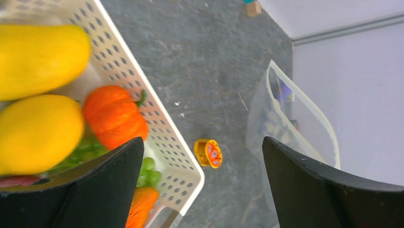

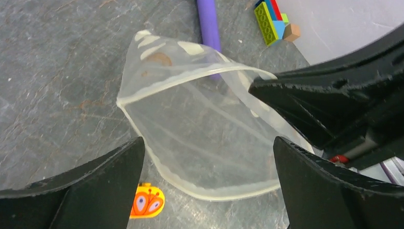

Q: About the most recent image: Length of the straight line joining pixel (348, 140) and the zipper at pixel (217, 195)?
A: 262 mm
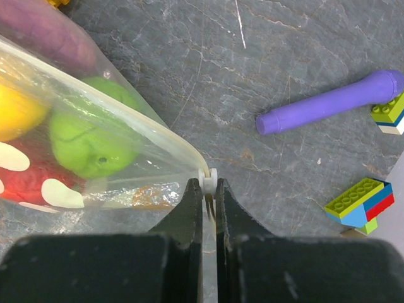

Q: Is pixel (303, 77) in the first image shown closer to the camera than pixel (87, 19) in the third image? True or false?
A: false
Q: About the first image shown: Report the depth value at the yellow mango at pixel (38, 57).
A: 184 mm
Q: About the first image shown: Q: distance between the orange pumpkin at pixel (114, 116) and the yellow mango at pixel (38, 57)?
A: 83 mm
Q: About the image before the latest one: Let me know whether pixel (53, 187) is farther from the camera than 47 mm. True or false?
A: true
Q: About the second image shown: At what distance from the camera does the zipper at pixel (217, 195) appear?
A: 370 mm
